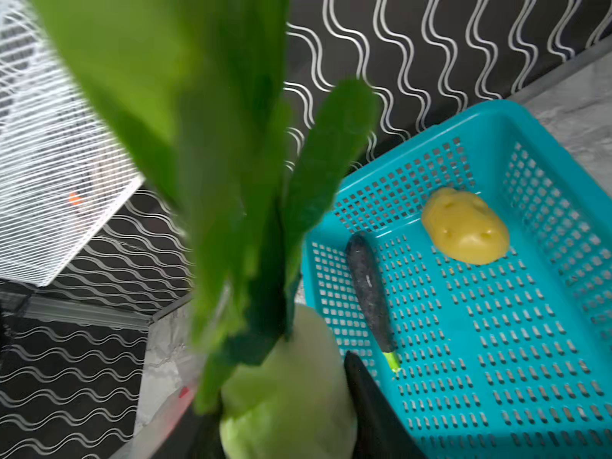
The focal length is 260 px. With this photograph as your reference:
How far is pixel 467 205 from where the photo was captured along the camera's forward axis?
0.970 ft

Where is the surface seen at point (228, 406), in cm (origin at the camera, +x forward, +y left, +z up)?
(7.0, 2.1, -4.5)

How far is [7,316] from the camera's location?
48.5 cm

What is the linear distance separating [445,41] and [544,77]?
15.5cm

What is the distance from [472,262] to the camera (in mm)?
296

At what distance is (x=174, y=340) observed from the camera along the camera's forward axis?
0.62m

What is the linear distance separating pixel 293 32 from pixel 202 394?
31.9 centimetres

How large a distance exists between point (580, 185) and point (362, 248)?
0.21m

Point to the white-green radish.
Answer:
[303,349]

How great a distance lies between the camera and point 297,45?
0.28 m

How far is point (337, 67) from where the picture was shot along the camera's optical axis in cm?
31.3

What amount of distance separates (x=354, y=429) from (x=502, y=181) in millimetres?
326

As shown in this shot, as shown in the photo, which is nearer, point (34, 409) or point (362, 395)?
point (362, 395)

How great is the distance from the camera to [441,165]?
1.025 ft

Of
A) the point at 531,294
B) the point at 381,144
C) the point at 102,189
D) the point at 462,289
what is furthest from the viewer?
the point at 381,144

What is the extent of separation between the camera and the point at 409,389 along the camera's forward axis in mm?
311

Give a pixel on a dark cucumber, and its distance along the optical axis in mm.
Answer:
[369, 290], 347 mm

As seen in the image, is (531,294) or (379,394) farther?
(531,294)

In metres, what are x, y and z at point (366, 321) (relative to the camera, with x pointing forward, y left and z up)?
(0.343, -0.077, -0.112)
